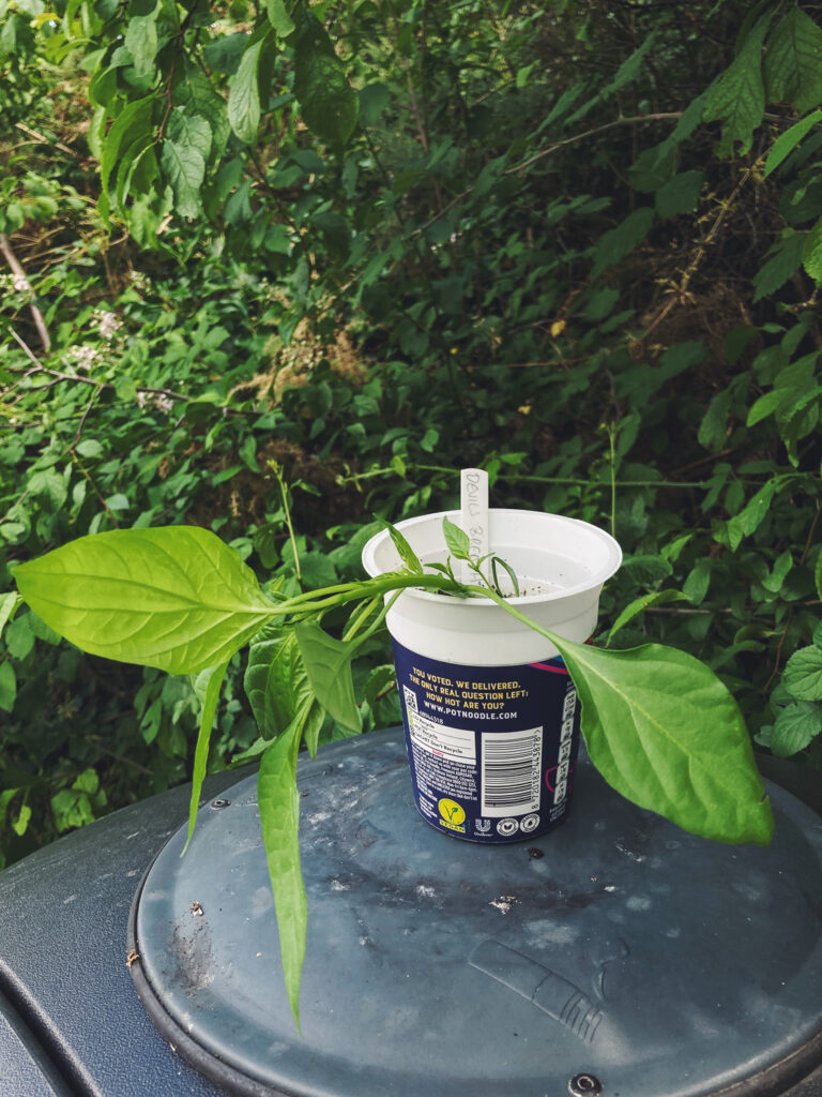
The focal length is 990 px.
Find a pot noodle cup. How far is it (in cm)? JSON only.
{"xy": [495, 674], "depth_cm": 37.4}
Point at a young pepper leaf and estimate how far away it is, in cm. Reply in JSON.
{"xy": [285, 852], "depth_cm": 29.2}
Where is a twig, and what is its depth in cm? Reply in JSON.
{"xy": [105, 382], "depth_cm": 92.3}
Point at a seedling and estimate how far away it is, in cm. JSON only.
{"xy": [310, 678], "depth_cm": 29.3}
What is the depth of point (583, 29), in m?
0.905
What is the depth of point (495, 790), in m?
0.396
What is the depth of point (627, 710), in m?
0.323
